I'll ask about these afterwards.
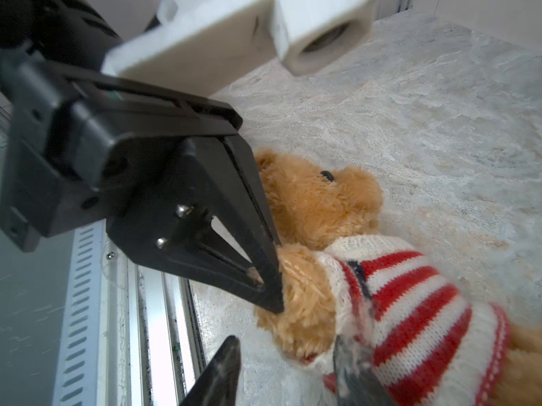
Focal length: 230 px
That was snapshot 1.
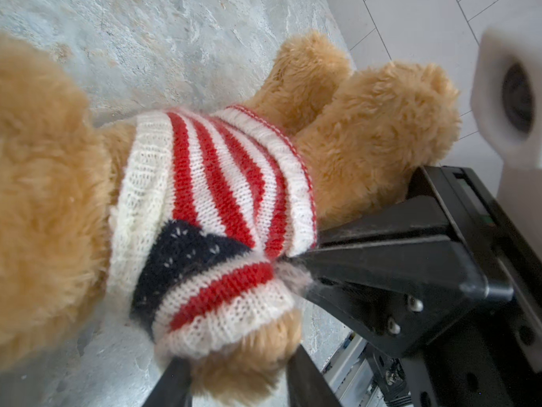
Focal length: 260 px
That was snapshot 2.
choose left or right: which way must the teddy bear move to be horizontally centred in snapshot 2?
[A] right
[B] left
[A] right
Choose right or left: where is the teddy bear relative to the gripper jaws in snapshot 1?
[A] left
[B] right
[B] right
